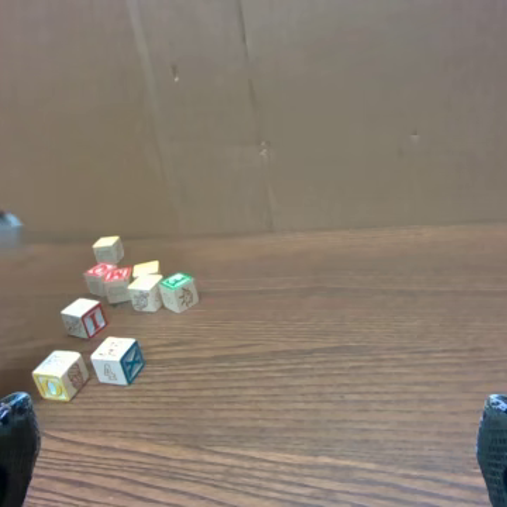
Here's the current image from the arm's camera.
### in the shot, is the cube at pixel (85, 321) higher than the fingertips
Yes.

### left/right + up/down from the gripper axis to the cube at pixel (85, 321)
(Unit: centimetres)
Move the gripper 17.7 centimetres to the left and 19.0 centimetres down.

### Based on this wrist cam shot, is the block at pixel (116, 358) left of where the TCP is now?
yes

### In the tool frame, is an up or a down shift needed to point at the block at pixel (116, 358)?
It's down in the gripper's frame.

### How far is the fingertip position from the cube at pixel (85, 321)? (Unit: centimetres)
Approximately 41.6 centimetres.

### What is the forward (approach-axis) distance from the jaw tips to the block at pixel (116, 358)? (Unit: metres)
About 0.246 metres, forward only.

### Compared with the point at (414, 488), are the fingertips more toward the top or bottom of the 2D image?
The fingertips are closer to the top edge than the point at (414, 488).

